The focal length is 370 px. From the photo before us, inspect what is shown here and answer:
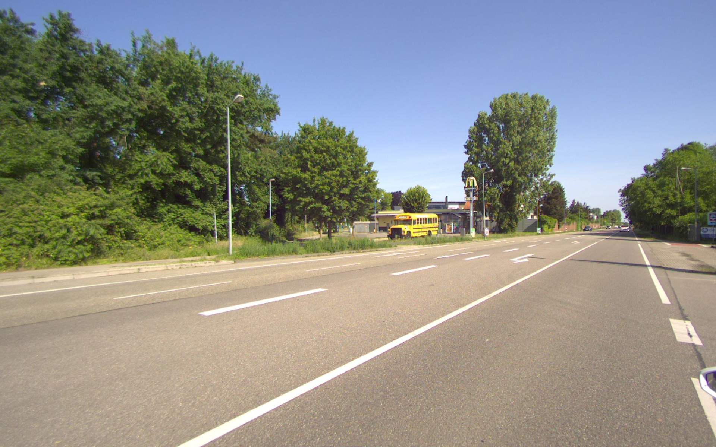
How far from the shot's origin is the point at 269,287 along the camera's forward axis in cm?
839

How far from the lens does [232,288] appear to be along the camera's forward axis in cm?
822

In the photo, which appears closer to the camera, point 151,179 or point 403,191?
point 151,179

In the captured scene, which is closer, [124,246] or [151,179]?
[124,246]

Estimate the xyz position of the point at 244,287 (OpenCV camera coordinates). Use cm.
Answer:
(-262, 133, 830)

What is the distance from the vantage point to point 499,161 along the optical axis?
65367 mm

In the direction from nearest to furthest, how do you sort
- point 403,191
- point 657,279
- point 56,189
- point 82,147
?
1. point 657,279
2. point 56,189
3. point 82,147
4. point 403,191

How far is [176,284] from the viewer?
9.17 metres

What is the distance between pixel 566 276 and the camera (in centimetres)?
1021

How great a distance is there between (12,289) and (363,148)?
23181mm

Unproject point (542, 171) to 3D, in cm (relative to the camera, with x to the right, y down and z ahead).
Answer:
(3387, -980, 6836)

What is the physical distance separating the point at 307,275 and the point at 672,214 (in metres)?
50.6

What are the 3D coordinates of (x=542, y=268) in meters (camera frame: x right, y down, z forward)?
(5.87, 1.32, 11.86)

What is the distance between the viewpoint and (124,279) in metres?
10.5

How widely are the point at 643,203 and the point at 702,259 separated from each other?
41.3 m

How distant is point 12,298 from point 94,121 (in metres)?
16.5

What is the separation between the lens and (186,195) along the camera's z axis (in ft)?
86.1

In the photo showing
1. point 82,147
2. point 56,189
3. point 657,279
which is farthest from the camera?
point 82,147

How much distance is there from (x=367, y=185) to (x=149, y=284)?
20029mm

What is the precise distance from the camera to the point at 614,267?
12.3m

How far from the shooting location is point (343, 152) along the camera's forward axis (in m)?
28.2

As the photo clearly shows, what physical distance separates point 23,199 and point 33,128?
6444 mm

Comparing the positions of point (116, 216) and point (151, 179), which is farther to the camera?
point (151, 179)
